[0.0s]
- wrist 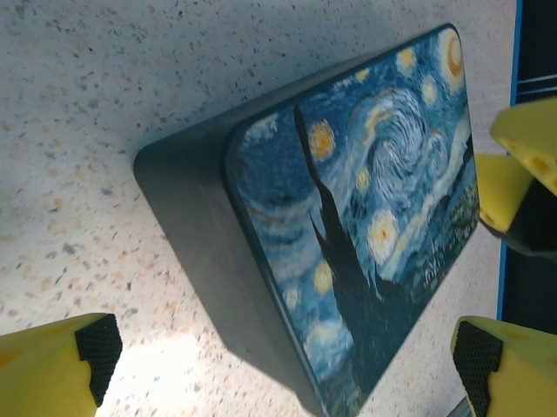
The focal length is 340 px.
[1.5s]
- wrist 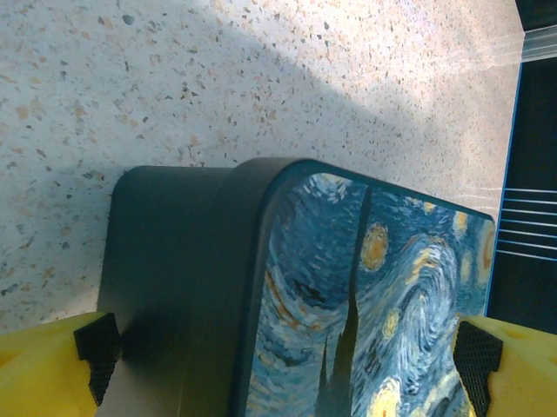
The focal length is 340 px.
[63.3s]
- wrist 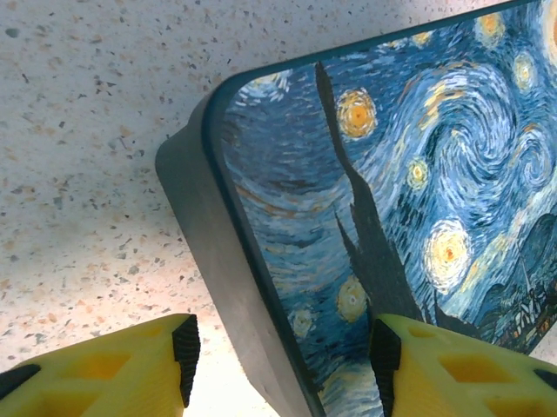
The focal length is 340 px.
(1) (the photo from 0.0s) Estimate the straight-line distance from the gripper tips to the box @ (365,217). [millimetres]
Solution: 61 millimetres
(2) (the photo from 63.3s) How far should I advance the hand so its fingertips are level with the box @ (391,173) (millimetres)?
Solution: 15 millimetres
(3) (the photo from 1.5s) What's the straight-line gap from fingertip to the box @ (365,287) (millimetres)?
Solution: 26 millimetres
